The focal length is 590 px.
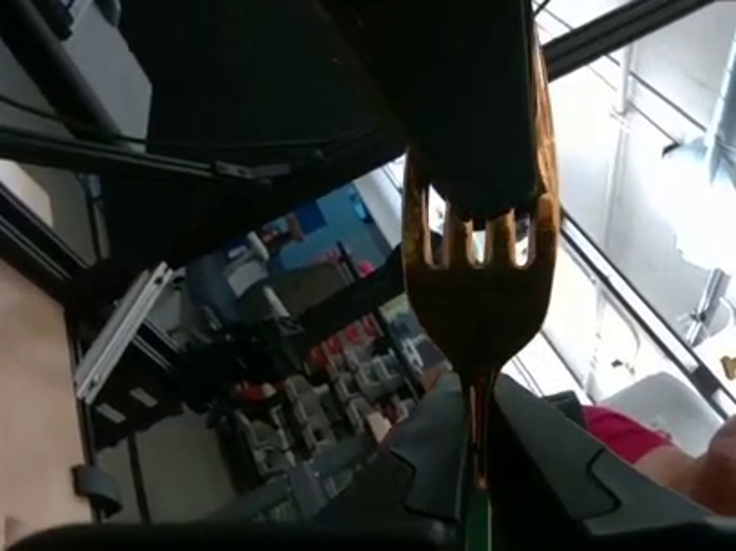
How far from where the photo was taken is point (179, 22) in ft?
11.752

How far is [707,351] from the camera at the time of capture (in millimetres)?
2573

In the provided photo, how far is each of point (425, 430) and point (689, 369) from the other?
2891mm

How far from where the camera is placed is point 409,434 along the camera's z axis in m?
0.076

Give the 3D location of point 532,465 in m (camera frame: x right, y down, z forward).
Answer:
(0.020, 0.023, 0.069)

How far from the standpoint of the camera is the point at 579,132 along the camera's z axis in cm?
377.2

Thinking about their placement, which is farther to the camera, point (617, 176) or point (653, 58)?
point (617, 176)

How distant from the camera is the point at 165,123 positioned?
3.308 meters

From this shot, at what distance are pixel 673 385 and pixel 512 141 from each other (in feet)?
10.045

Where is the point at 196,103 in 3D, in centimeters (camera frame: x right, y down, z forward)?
(-93.1, -93.8, 333.4)

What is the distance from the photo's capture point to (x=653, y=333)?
8.519 feet

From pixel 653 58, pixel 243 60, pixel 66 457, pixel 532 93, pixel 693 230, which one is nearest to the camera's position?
pixel 532 93

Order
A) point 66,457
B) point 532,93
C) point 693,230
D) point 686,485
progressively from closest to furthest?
point 532,93 < point 66,457 < point 686,485 < point 693,230

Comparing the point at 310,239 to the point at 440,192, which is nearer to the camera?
the point at 440,192

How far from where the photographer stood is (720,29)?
2.475 m

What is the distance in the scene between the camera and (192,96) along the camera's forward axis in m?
3.359

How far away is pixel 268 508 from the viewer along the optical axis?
2044mm

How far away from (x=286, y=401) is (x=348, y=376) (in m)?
0.409

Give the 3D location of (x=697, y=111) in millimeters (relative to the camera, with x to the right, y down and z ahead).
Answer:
(1666, -835, 2838)

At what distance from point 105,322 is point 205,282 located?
2.413 meters

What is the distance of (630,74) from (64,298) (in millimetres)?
3379

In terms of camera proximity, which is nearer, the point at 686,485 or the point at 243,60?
the point at 686,485

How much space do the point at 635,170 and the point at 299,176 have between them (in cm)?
338.7
